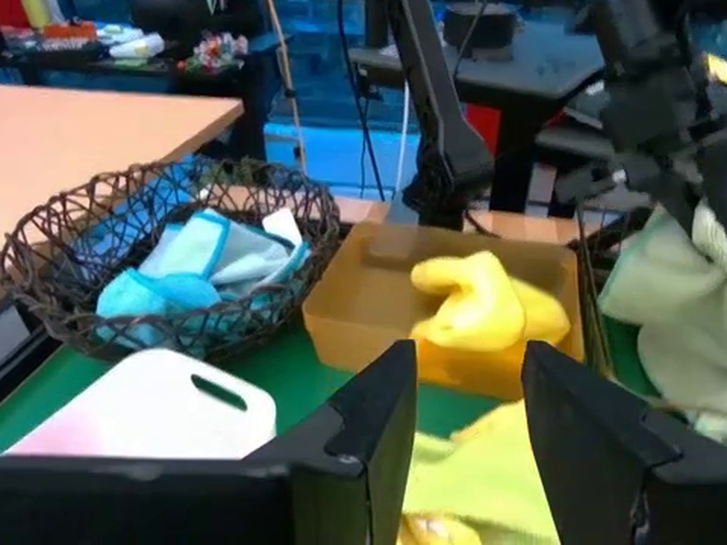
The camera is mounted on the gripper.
The camera's distance to pixel x=462, y=441 comes out to 366mm.
The distance from the camera to pixel x=49, y=129 minus the distance to pixel x=717, y=342 comes out to 666mm.
Between pixel x=665, y=144 and pixel x=134, y=85, the one that comes first in depth is pixel x=665, y=144.
The range from the camera to pixel x=229, y=256 is 468mm.
Pixel x=309, y=82 has a depth from the camera of 3257mm.
Taking depth into account, pixel x=462, y=441 and pixel x=134, y=85 are 1998mm apart.
Pixel x=49, y=129 and pixel x=665, y=144 sit about 1085mm from each other.
